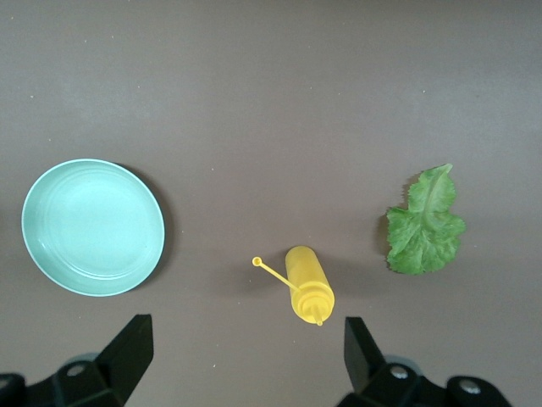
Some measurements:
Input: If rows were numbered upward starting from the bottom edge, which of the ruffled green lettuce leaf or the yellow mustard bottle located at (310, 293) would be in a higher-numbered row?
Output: the ruffled green lettuce leaf
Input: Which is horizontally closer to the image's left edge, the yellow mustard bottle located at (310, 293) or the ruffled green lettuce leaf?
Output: the yellow mustard bottle
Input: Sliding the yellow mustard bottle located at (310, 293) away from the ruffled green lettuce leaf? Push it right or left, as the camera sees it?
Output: left
